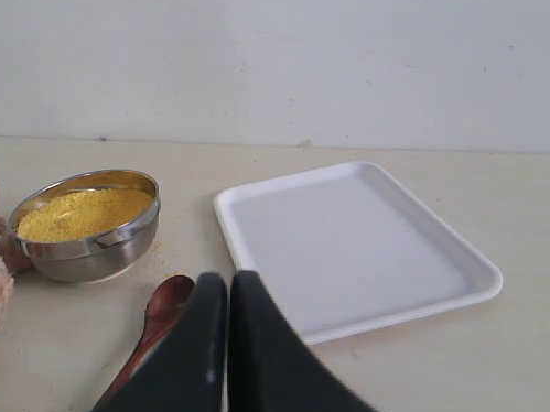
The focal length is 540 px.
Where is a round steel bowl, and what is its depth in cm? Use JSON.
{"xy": [93, 259], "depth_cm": 46.2}
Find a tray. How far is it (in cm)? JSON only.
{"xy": [352, 257], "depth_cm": 48.9}
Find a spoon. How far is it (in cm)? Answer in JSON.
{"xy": [171, 295], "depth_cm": 46.5}
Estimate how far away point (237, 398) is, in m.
0.095
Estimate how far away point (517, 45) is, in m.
0.570
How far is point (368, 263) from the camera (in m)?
0.477
